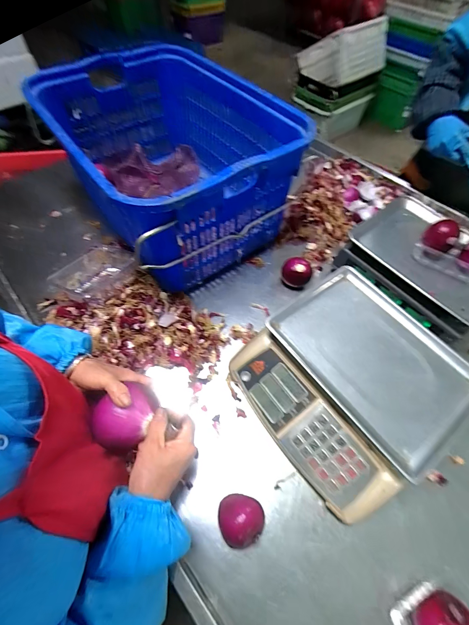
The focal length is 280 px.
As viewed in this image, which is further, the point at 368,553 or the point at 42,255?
the point at 42,255

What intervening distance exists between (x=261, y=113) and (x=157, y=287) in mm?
472

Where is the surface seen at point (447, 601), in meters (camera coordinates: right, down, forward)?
(0.284, 0.386, 0.380)

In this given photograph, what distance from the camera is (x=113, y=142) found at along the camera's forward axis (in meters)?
0.824

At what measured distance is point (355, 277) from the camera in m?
0.607

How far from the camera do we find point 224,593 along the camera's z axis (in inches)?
16.84

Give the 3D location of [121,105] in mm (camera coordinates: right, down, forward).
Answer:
(-312, -572, 786)

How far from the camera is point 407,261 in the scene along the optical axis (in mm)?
658

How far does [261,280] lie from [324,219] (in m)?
0.275

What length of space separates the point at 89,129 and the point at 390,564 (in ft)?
3.759

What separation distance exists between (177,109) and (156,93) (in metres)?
0.066

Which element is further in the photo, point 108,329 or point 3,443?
point 108,329

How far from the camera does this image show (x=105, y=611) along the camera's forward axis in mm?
261

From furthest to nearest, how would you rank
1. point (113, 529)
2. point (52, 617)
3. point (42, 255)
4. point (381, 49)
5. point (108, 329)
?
point (381, 49)
point (42, 255)
point (108, 329)
point (113, 529)
point (52, 617)

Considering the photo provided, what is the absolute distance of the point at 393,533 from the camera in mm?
466

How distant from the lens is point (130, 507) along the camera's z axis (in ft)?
0.998

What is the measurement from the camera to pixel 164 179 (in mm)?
867

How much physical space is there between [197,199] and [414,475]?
52.9 centimetres

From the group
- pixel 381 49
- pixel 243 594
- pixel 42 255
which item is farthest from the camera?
pixel 381 49

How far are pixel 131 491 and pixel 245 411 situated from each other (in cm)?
28.6

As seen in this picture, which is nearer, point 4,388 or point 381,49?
point 4,388

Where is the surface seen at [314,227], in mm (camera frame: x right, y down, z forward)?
(228, -243, 813)

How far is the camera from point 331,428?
484 mm
